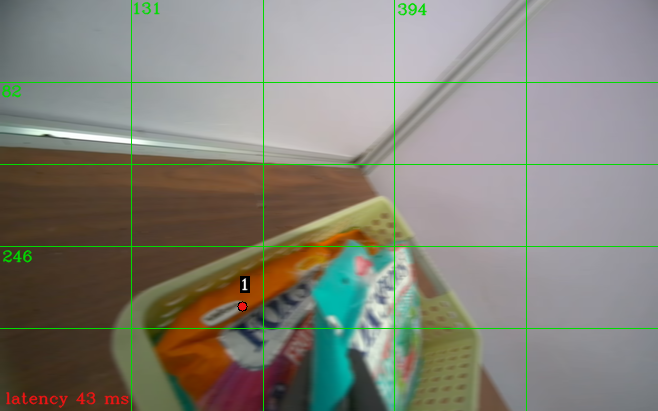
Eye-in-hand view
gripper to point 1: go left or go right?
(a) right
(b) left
(b) left

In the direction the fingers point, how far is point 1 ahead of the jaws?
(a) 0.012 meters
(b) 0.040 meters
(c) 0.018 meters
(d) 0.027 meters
(b) 0.040 meters

